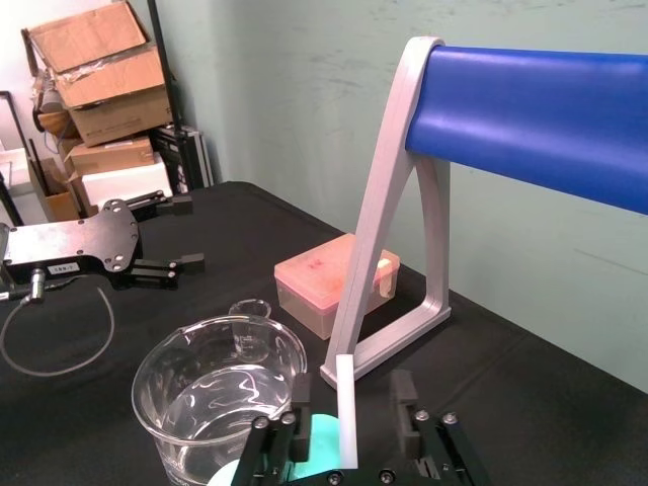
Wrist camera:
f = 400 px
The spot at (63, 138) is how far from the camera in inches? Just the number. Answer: 71.1
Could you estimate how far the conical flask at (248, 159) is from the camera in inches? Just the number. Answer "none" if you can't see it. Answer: none
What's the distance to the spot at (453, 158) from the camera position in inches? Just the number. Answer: 10.0
